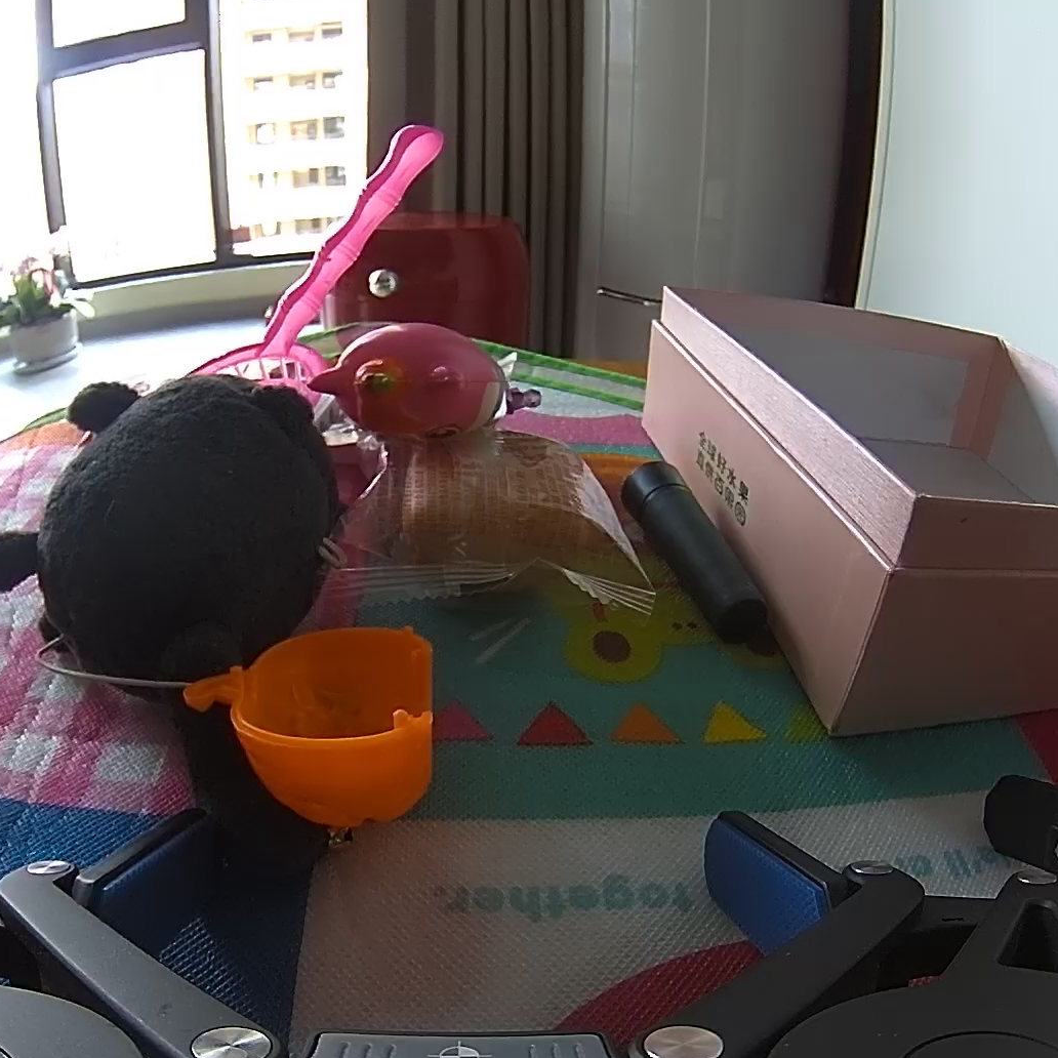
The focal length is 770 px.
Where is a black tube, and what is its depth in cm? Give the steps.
Pixel: (701, 547)
Endpoints: (675, 579), (727, 542)
Size in pixels = sqrt((727 - 675)**2 + (579 - 542)**2) = 64 px
Actual size ~ 2.0 cm
Distance = focal length * actual size / size in pixels = 770 * 2.0 / 64 = 24.1 cm
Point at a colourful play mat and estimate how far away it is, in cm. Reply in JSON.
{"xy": [506, 783], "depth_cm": 17.4}
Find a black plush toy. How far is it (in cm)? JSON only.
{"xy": [189, 537], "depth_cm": 16.0}
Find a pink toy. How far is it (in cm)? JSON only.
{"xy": [424, 378], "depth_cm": 20.6}
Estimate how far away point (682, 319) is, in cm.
27.3
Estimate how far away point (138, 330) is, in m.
2.572
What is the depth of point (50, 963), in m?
0.075
